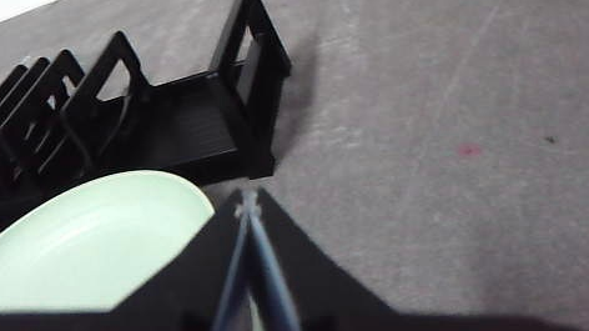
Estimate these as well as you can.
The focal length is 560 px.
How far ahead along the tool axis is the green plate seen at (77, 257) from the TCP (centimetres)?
approximately 17.6 cm
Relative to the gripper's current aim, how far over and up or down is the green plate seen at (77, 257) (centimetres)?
10.6 cm left, then 15.0 cm down
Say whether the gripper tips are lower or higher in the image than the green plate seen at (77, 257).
higher
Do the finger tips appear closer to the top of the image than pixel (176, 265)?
yes
